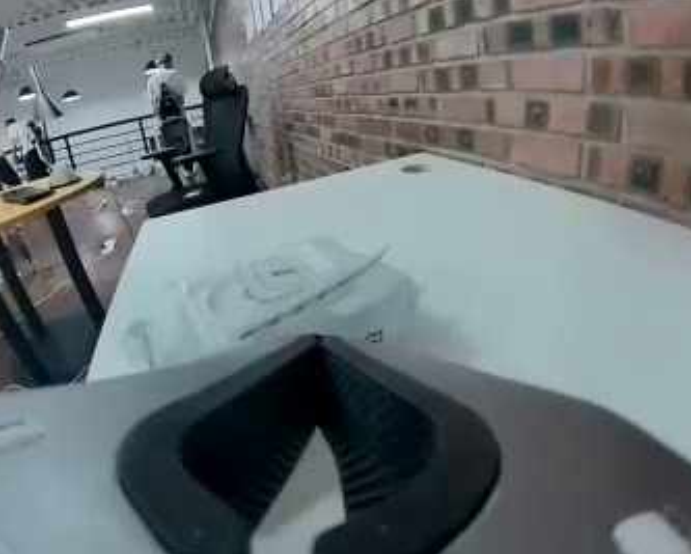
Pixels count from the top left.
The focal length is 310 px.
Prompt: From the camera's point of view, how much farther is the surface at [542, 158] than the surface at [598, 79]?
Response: 13.0 cm

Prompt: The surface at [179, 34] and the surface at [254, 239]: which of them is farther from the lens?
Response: the surface at [179, 34]

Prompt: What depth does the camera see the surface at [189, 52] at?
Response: 329.5 cm

